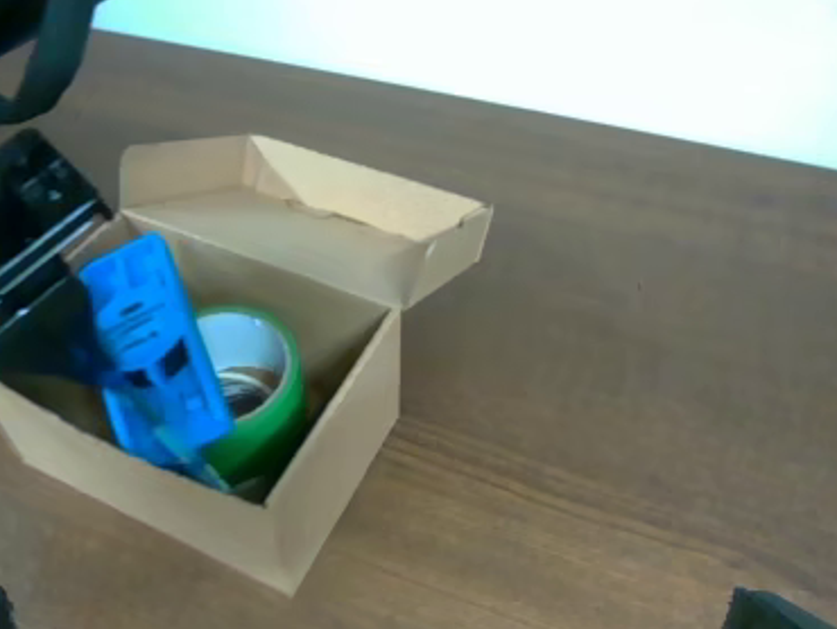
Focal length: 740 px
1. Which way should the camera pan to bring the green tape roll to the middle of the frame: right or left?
left
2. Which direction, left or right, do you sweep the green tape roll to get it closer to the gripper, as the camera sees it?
right
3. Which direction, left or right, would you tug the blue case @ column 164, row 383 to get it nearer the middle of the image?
right
